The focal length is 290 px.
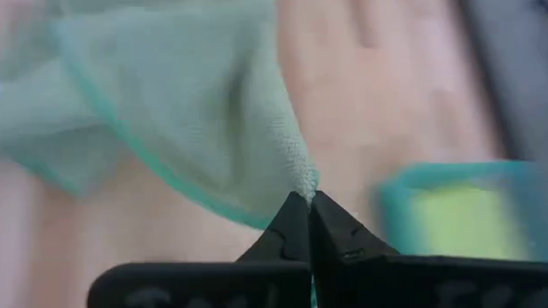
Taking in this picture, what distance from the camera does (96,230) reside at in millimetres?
246

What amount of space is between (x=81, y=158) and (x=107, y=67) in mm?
84

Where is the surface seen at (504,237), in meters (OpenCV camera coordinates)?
(0.283, 0.103, 0.352)

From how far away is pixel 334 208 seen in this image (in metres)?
0.089

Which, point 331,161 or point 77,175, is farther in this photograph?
point 331,161

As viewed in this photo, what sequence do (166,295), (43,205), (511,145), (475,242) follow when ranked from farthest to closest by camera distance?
(511,145), (475,242), (43,205), (166,295)

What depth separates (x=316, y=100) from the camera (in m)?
0.355

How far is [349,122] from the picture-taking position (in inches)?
14.23

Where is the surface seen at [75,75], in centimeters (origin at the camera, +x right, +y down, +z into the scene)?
(-17.4, -6.9, 25.0)

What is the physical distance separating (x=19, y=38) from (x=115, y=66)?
10.2cm

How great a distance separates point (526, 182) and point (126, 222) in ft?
1.604

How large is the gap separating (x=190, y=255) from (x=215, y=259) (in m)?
0.023

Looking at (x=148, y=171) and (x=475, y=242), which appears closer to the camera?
(x=148, y=171)

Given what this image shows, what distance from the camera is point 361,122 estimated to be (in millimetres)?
367

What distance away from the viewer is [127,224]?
0.834ft

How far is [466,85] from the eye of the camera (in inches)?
17.77

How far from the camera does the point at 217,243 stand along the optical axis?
0.273m
